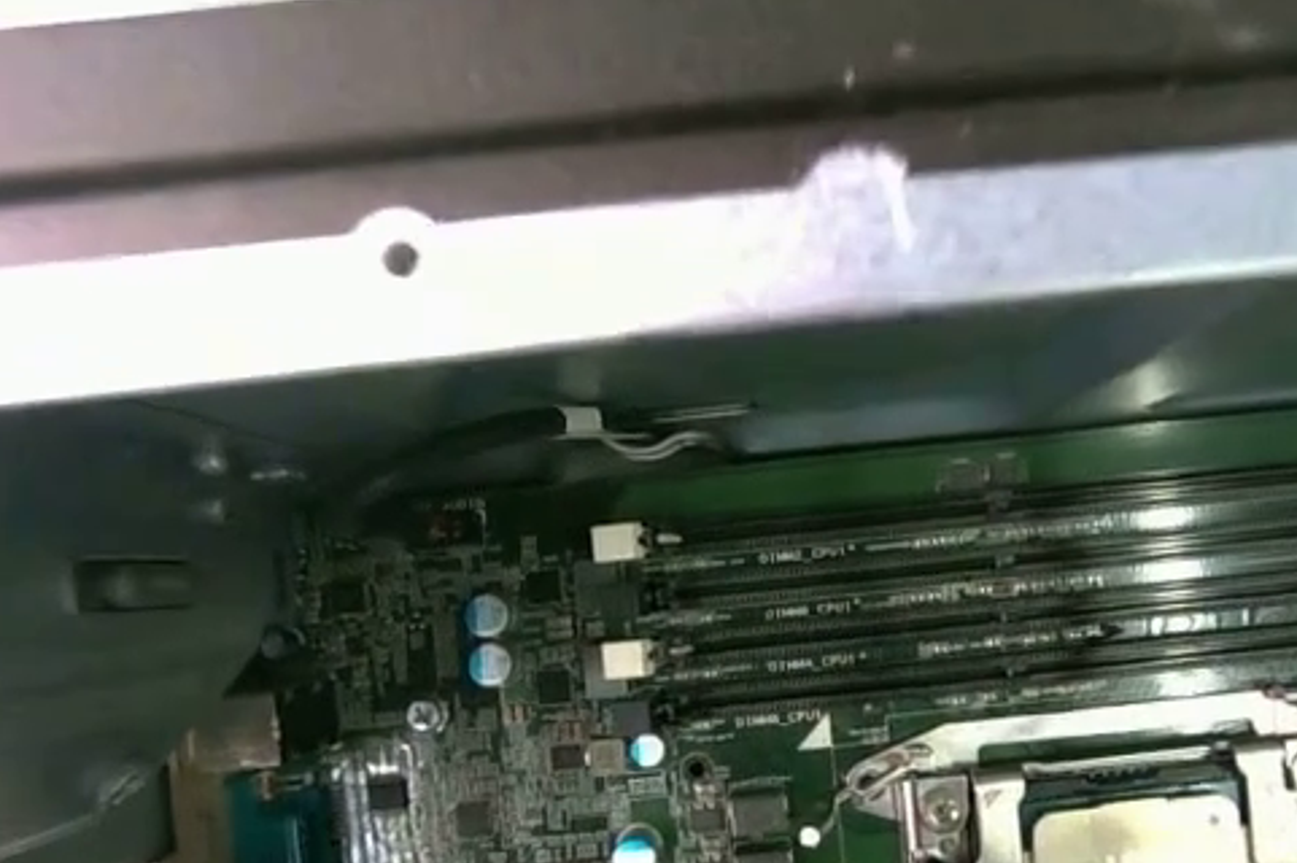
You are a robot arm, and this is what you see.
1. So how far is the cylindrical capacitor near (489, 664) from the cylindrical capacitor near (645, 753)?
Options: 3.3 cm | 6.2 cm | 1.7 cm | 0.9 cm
3.3 cm
